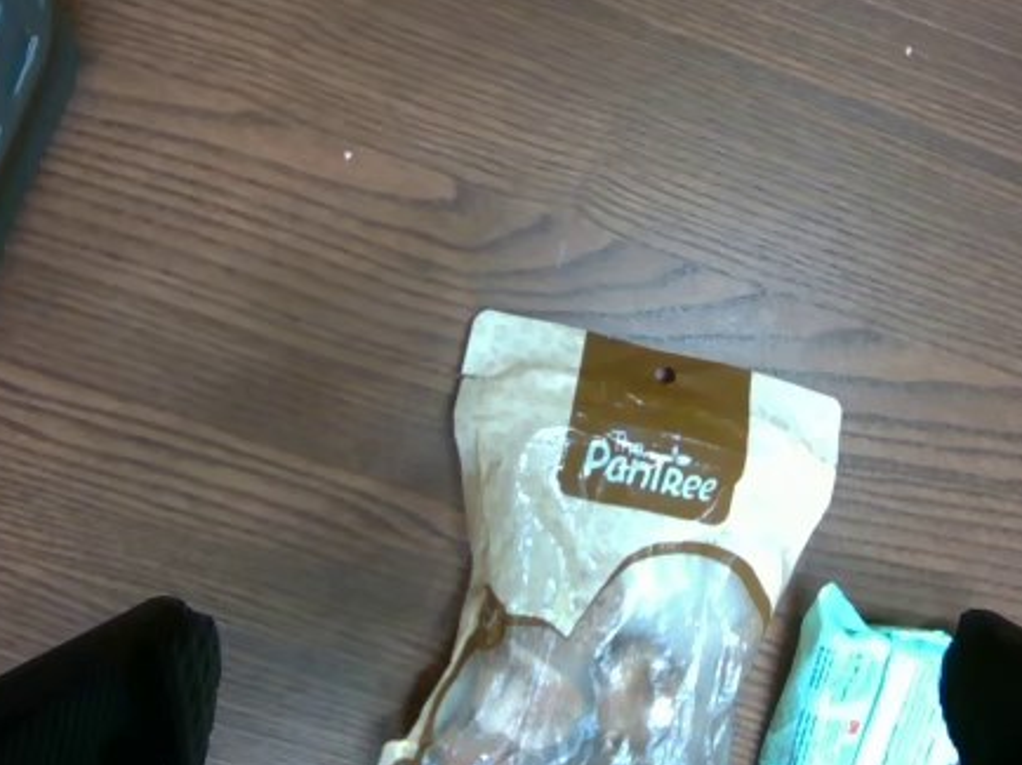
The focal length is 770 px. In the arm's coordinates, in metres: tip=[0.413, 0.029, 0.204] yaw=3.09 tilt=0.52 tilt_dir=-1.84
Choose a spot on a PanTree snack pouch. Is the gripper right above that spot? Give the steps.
PanTree snack pouch: pixel (651, 455)
Spot straight below the gripper: (508, 491)
Error right in the image: about 0.052 m
Error up in the image: about 0.013 m
Image right, in the arm's axes = (cos(yaw), sin(yaw)) = (cos(3.09), sin(3.09)) = (-0.999, 0.052)
Image up, in the arm's axes = (-sin(yaw), cos(yaw)) = (-0.052, -0.999)
Move = error right * image right + error up * image up = 0.052 * (-0.999, 0.052) + 0.013 * (-0.052, -0.999) = (-0.053, -0.010) m
Target = tip + move = (0.413, 0.029) + (-0.053, -0.010) = (0.360, 0.019) m
Distance to move = sqrt((-0.053)^2 + (-0.010)^2) = 0.054 m
Lined up (within 0.02 m)? 0.054 >= 0.02, so no
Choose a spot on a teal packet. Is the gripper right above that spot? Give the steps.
Teal packet: pixel (855, 744)
Spot straight below the gripper: (508, 491)
Error right in the image: about 0.133 m
Error up in the image: about -0.097 m
Image right, in the arm's axes = (cos(yaw), sin(yaw)) = (cos(3.09), sin(3.09)) = (-0.999, 0.052)
Image up, in the arm's axes = (-sin(yaw), cos(yaw)) = (-0.052, -0.999)
Move = error right * image right + error up * image up = 0.133 * (-0.999, 0.052) + (-0.097) * (-0.052, -0.999) = (-0.128, 0.104) m
Target = tip + move = (0.413, 0.029) + (-0.128, 0.104) = (0.285, 0.133) m
Distance to move = sqrt((-0.128)^2 + 0.104^2) = 0.165 m
Lined up (within 0.02 m)? 0.165 >= 0.02, so no
